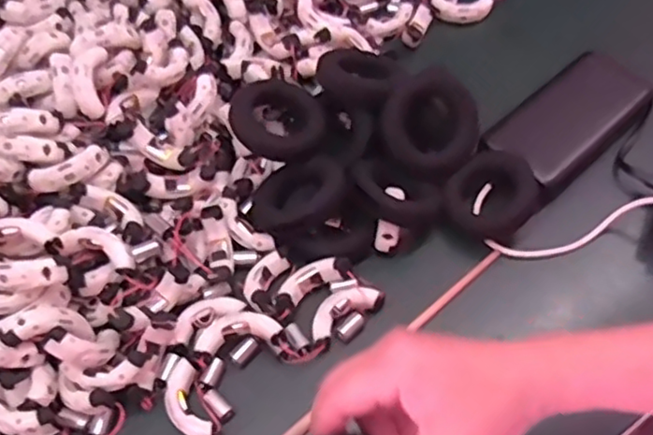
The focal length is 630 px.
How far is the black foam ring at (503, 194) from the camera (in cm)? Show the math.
Edge pixels: (443, 196), (540, 196)
Actual span ≈ 7.4 cm
Span in the image = 540 - 443 = 97 px
Depth = focal length × actual span / span in the image = 630 × 7.4 / 97 = 48.1 cm
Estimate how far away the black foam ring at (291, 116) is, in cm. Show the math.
Edge pixels: (228, 120), (326, 120)
Actual span ≈ 7.4 cm
Span in the image = 326 - 228 = 98 px
Depth = focal length × actual span / span in the image = 630 × 7.4 / 98 = 47.6 cm
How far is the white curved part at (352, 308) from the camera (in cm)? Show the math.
Edge pixels: (318, 306), (381, 306)
Actual span ≈ 4.3 cm
Span in the image = 381 - 318 = 63 px
Depth = focal length × actual span / span in the image = 630 × 4.3 / 63 = 43.0 cm
